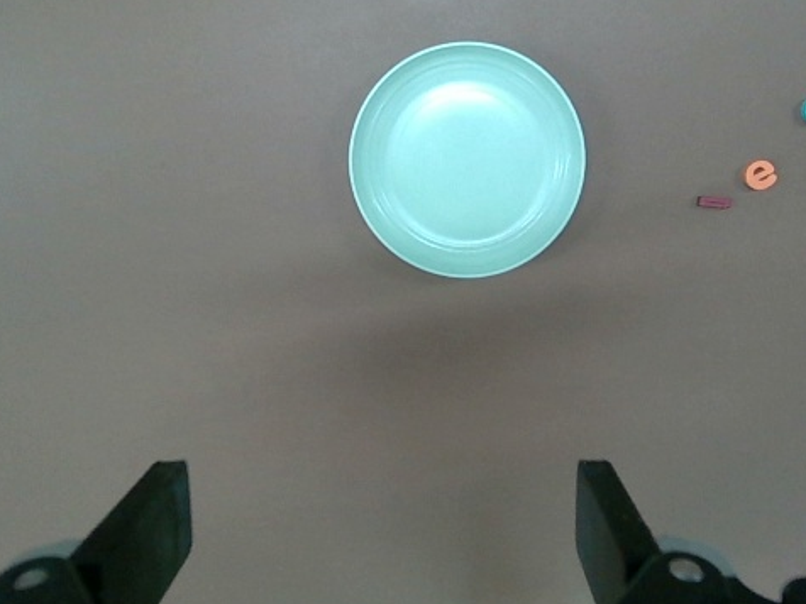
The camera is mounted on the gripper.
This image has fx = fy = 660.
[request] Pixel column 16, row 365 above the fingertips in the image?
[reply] Yes.
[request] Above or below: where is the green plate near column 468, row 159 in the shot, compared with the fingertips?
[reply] In the shot, the green plate near column 468, row 159 is above the fingertips.
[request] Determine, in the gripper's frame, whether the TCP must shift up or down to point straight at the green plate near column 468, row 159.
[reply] In the end effector's frame, pointing straight at the green plate near column 468, row 159 requires the gripper to move up.
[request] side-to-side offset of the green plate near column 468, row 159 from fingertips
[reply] 4.5 cm right to line up with the green plate.
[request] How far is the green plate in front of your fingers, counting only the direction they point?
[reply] Around 41.0 cm to go.
